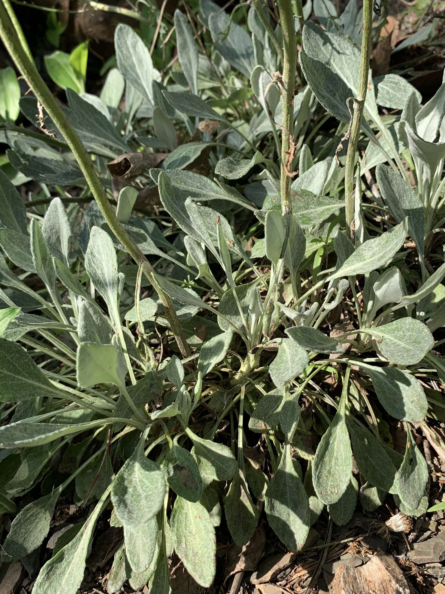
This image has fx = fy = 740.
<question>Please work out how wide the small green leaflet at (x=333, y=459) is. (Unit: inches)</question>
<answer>about 0.8 inches</answer>
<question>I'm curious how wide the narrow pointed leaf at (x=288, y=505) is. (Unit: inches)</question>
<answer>about 1.0 inches</answer>
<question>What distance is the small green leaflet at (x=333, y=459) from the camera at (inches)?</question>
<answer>about 16.8 inches</answer>
